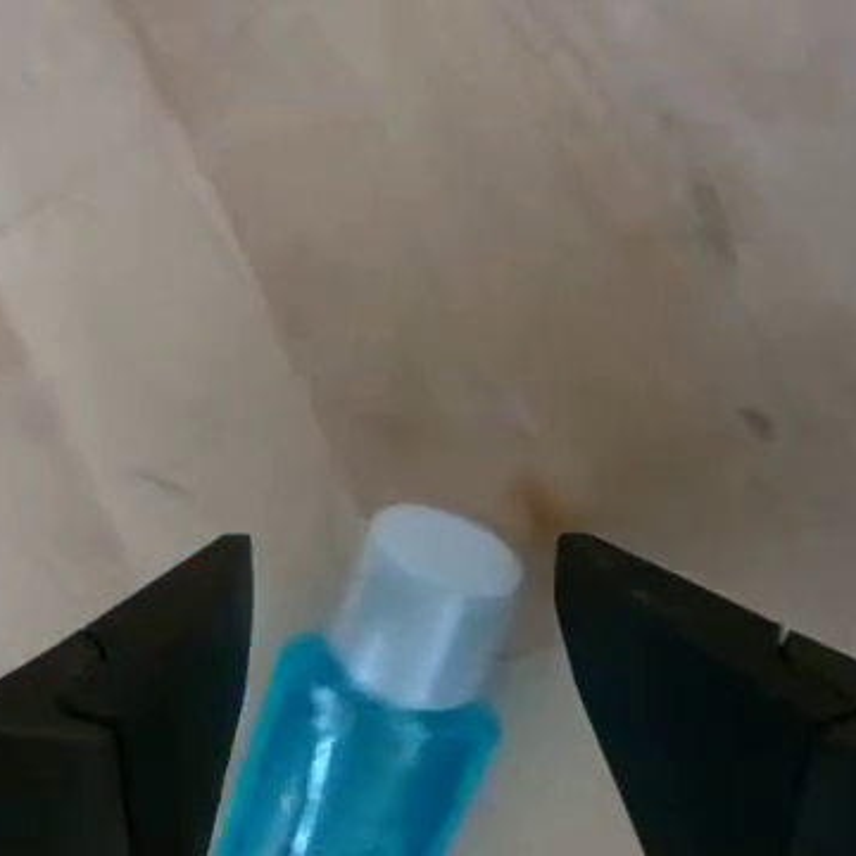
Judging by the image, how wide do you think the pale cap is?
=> 2.4 cm.
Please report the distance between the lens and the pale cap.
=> 11.4 cm.
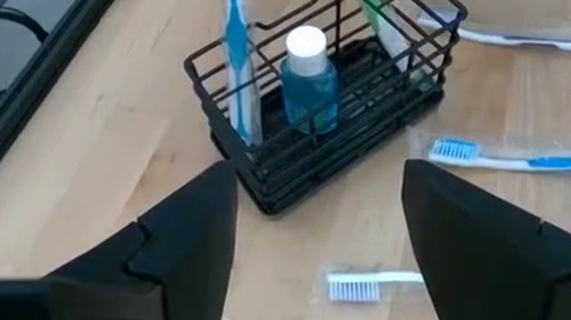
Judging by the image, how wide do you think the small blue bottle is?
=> 3.4 cm.
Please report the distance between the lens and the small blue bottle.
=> 28.9 cm.
